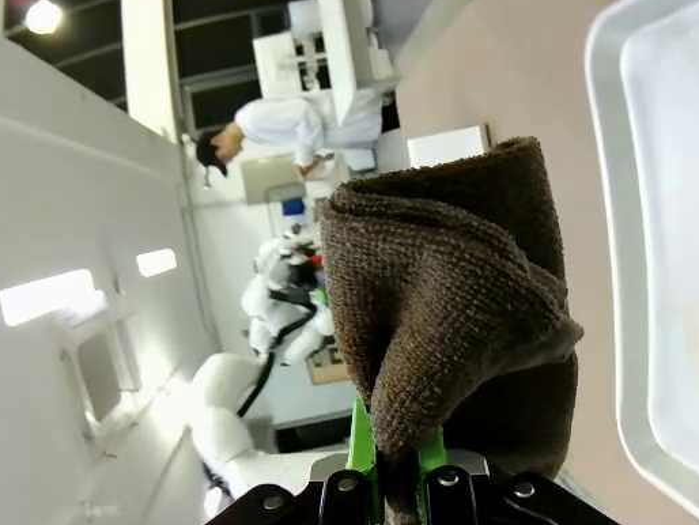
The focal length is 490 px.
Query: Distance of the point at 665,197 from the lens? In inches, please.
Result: 11.9 in
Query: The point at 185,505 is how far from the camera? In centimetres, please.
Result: 350.5 cm
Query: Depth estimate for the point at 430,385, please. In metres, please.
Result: 0.113 m
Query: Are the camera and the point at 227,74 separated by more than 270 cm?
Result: Yes
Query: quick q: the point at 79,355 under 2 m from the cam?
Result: No
